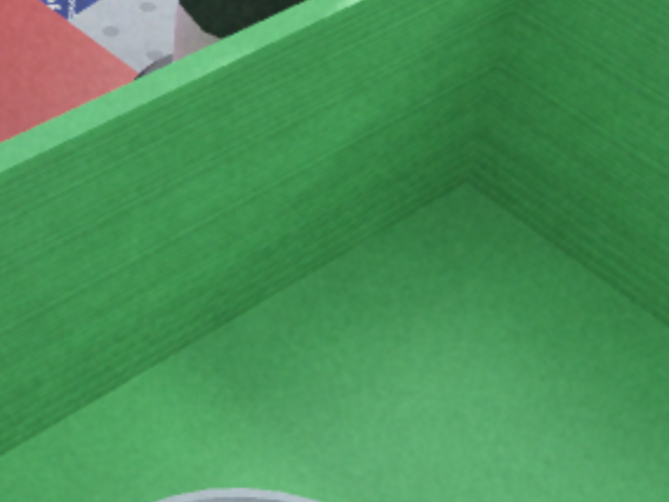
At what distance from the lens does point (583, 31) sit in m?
0.499

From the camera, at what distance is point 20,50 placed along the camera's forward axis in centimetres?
59.6

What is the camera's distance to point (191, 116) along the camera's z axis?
41.6 cm

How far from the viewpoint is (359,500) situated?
1.497 ft

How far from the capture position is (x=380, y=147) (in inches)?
19.95

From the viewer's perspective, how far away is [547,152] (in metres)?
0.534

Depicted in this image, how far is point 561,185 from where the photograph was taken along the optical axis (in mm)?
536

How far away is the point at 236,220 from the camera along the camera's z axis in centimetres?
46.7
